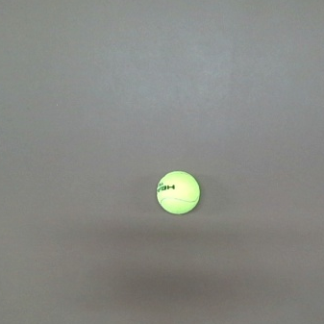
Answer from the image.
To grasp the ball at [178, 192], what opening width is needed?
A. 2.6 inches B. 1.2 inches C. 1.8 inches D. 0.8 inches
A. 2.6 inches
